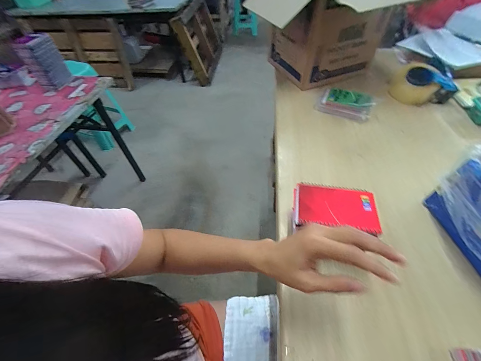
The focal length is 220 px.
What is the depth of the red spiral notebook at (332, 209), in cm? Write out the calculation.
Edges: (293, 208), (378, 217)
True size ≈ 14.8 cm
Size in the image = √((378 - 293)² + (217 - 208)²) = 85 px
Depth = focal length · true size / size in the image = 220 · 14.8 / 85 = 38.3 cm
